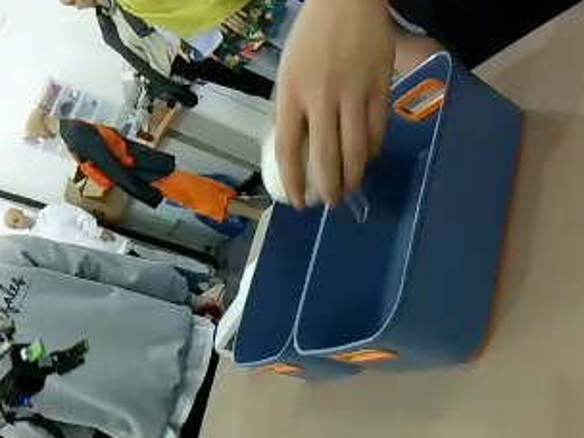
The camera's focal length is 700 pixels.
Looking at the spot at pixel (498, 77) and the spot at pixel (412, 291), what sits nearer the lens is the spot at pixel (412, 291).
The spot at pixel (508, 208) has a depth from the camera of 592 mm.
The spot at pixel (492, 269) lies at roughly 567 mm from the camera.
The range from the camera to the spot at pixel (335, 8) is 527 mm.
